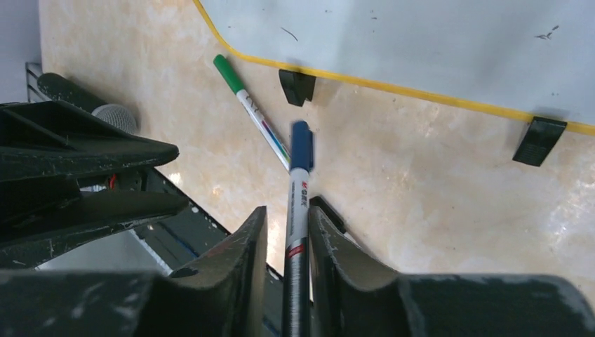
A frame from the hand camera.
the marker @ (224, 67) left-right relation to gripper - left
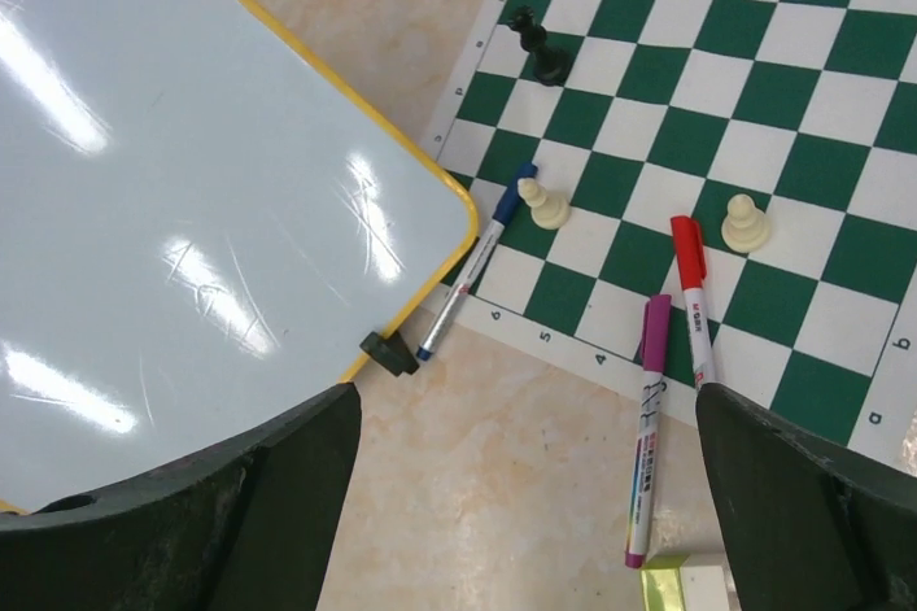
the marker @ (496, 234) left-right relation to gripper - left
